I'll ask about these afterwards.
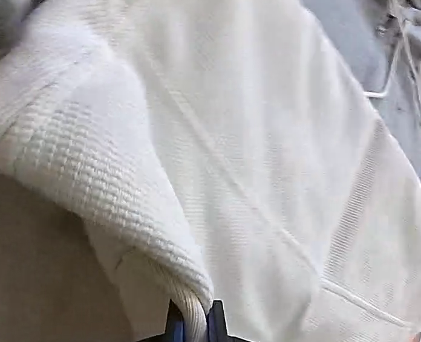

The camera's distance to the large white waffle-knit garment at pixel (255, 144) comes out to 225 millimetres.
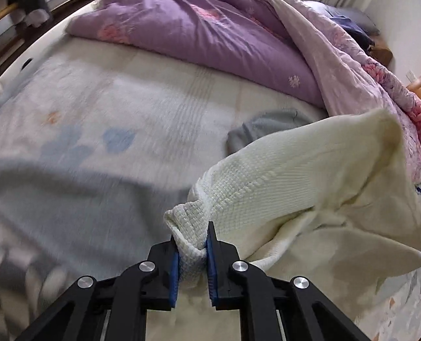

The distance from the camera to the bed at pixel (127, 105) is 313 millimetres.
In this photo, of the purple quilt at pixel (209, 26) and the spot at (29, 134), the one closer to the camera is the spot at (29, 134).
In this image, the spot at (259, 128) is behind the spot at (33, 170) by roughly 134 millimetres.
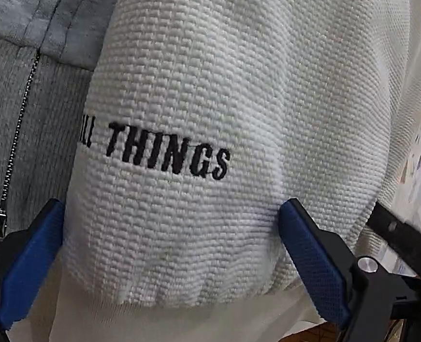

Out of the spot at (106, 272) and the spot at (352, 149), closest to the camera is the spot at (106, 272).
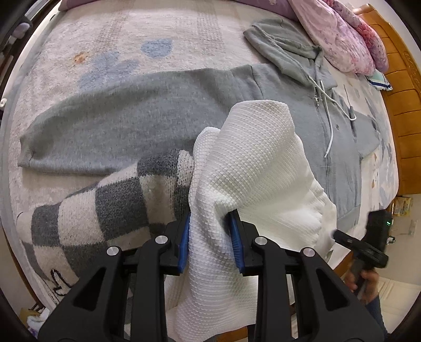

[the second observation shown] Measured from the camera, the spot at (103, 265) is 205 millimetres away.
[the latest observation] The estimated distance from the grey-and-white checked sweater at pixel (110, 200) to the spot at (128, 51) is 266 millimetres.
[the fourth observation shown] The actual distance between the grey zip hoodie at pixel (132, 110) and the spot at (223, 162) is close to 172 millimetres.
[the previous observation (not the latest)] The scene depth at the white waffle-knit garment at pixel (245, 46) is 92 millimetres.
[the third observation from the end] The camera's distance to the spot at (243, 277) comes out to 68 millimetres.
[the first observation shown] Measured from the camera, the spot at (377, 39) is 382 millimetres away.
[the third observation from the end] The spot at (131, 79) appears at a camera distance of 342 millimetres.
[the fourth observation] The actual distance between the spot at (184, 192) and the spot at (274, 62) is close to 322 millimetres.
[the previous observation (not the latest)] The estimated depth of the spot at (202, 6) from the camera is 82 millimetres.
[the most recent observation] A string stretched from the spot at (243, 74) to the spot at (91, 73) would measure 275 millimetres.
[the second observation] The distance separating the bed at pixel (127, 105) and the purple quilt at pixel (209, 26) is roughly 267 millimetres.
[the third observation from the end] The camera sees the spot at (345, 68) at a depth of 373 millimetres.
